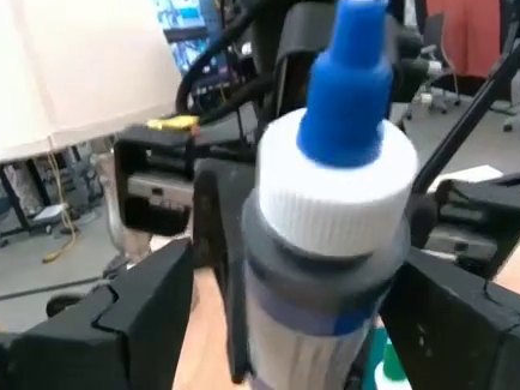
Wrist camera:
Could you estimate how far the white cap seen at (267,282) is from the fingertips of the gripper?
Roughly 4 cm.
